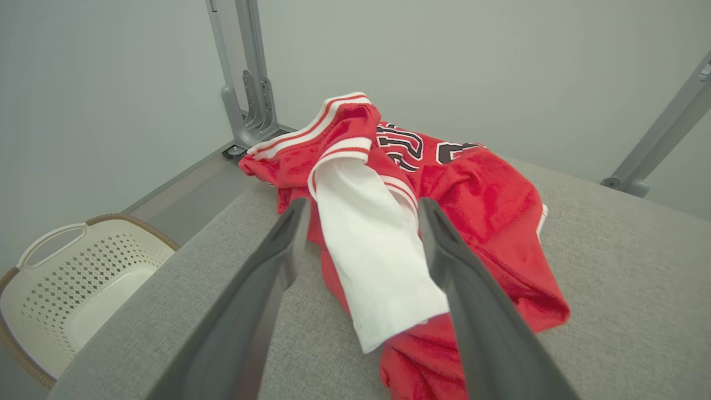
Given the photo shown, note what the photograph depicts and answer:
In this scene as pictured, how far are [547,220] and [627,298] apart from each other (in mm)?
92

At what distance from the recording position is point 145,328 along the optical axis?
19.3 cm

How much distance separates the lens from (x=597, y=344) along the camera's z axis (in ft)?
0.629

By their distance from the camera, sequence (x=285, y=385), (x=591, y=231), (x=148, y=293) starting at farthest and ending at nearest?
(x=591, y=231) > (x=148, y=293) > (x=285, y=385)

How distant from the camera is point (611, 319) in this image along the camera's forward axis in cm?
20.5

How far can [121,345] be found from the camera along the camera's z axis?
185mm

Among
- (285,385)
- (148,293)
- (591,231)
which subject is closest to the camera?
(285,385)

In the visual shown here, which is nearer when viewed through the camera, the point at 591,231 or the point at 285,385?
the point at 285,385

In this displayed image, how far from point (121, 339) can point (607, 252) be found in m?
0.421

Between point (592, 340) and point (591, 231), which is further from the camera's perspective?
point (591, 231)

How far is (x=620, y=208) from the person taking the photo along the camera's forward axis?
0.302 m

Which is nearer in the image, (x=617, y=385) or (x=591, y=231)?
(x=617, y=385)

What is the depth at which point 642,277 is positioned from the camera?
0.234m

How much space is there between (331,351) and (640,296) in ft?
0.866

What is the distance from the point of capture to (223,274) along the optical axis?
22.5cm

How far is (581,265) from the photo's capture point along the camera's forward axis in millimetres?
242

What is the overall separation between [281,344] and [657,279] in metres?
0.332

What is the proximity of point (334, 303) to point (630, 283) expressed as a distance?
261 millimetres

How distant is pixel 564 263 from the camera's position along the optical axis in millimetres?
243

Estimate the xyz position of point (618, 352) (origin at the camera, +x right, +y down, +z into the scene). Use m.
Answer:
(0.193, 0.118, 0.188)

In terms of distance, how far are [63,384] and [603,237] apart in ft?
1.533

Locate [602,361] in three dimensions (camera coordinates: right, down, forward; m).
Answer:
(0.176, 0.121, 0.183)

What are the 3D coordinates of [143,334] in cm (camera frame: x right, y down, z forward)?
(-15.5, 10.4, 19.1)
